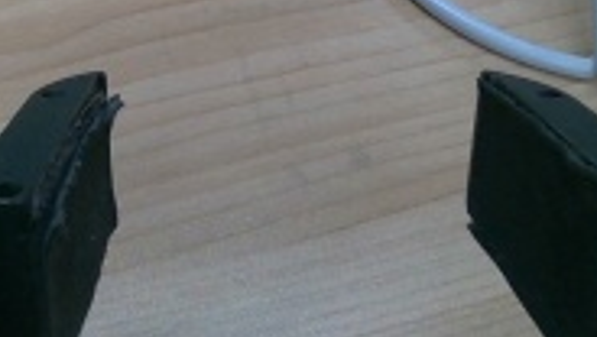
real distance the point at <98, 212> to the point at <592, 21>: 16.8 cm
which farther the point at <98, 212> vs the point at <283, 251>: The point at <283, 251>
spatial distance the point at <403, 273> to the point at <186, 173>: 5.5 cm
